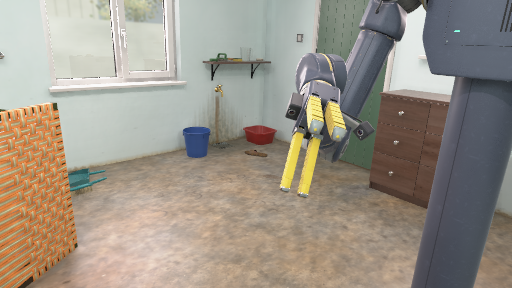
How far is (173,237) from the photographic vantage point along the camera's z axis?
1947 mm

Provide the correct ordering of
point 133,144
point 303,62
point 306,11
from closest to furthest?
point 303,62, point 133,144, point 306,11

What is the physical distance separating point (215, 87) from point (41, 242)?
93.88 inches

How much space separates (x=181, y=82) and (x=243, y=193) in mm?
1384

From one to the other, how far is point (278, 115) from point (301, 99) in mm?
3420

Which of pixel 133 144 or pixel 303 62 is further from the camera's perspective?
pixel 133 144

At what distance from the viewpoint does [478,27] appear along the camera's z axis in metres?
0.696

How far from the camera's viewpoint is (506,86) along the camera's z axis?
71.7cm

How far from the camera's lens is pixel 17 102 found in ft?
8.129

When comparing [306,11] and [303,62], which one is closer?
[303,62]

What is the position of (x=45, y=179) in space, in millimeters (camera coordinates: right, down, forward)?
(-1005, 169, 1558)

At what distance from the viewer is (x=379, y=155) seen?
2.589 meters

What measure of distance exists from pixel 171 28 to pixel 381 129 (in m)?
2.162

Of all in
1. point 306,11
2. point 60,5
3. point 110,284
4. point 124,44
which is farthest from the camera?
point 60,5

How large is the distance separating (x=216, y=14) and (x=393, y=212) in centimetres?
253.4

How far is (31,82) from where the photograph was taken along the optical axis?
2.504 meters

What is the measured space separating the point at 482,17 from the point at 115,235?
1.992 meters

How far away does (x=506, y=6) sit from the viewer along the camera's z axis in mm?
657

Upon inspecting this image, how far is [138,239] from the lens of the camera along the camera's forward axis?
1.915m

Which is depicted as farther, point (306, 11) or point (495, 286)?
point (306, 11)

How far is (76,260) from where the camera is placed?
1.716m

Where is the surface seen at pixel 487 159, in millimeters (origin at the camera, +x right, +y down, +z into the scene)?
(544, 36, 767)

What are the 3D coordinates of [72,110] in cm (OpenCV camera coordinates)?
(-153.7, -28.1, 273.5)
